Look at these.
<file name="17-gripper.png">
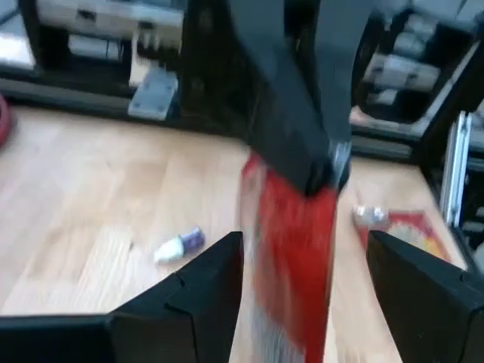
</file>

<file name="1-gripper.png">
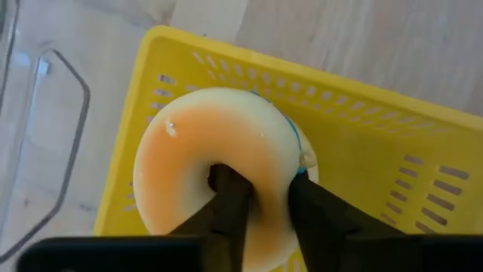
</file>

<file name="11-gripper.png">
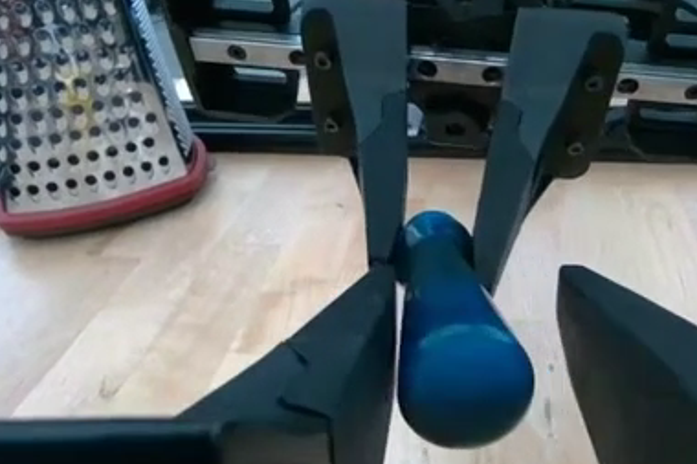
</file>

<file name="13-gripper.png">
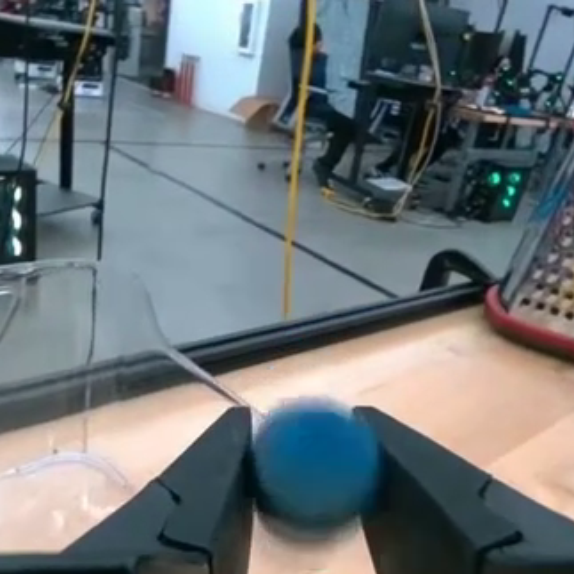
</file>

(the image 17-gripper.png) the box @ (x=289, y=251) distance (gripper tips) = 23 millimeters
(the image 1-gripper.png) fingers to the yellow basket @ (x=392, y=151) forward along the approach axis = 34 millimeters
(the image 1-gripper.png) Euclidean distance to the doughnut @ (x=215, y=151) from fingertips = 30 millimeters
